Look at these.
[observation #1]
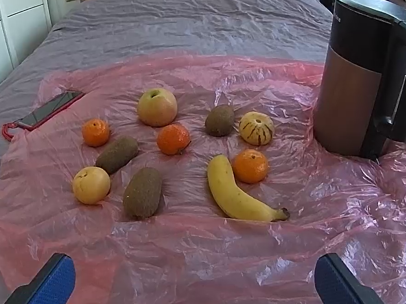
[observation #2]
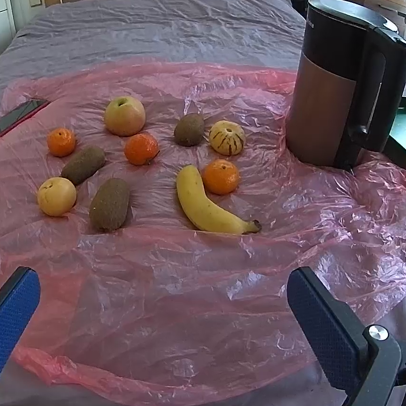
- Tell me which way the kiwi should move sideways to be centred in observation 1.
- Right.
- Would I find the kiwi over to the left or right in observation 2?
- Left.
